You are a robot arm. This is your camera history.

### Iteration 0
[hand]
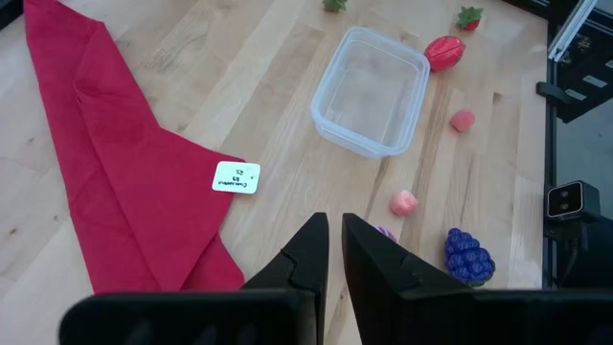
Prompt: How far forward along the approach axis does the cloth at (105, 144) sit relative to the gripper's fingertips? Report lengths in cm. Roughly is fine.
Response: 22


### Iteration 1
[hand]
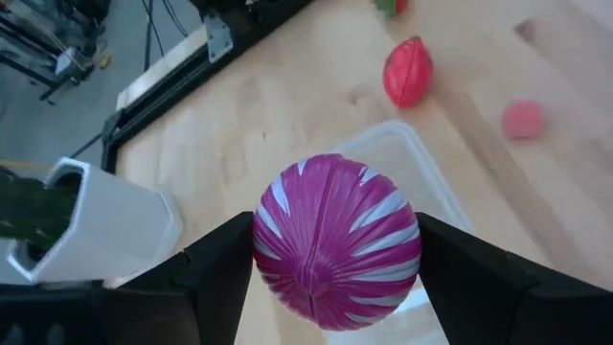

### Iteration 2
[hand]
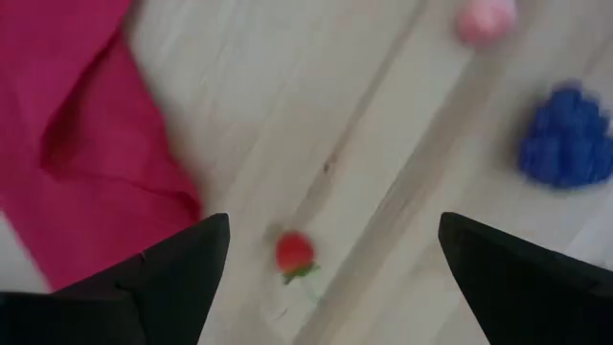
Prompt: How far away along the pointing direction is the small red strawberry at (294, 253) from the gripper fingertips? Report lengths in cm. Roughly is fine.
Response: 8


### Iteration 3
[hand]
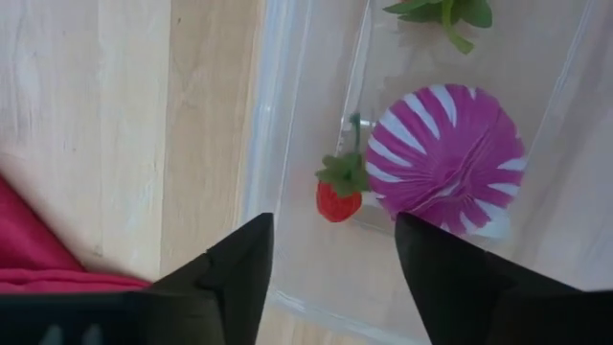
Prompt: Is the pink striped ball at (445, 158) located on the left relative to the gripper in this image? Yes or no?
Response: No.


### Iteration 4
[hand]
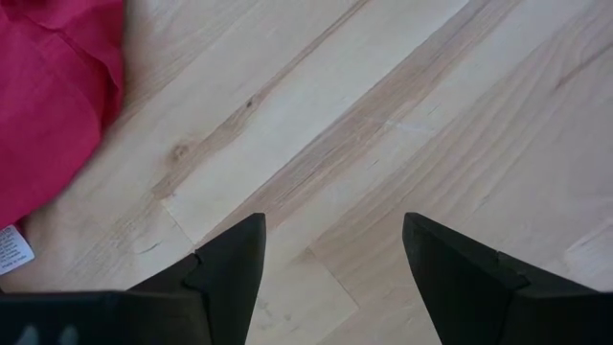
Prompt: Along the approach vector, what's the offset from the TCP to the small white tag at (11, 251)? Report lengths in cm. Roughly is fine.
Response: 9


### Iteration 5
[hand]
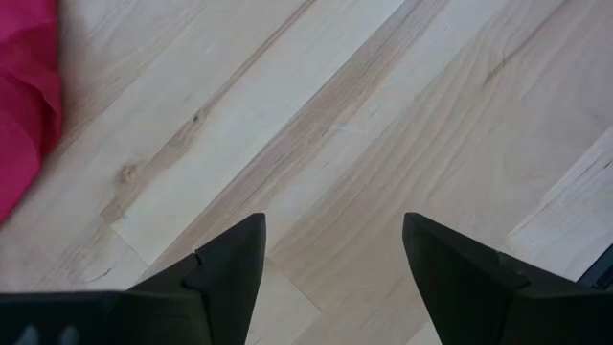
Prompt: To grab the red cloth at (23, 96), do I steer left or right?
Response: left

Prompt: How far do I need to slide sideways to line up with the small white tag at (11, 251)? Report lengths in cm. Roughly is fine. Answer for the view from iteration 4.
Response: 22 left

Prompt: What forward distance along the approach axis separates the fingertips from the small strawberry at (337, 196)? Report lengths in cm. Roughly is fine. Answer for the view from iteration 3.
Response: 4

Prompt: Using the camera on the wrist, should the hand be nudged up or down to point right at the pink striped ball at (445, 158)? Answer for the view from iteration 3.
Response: up

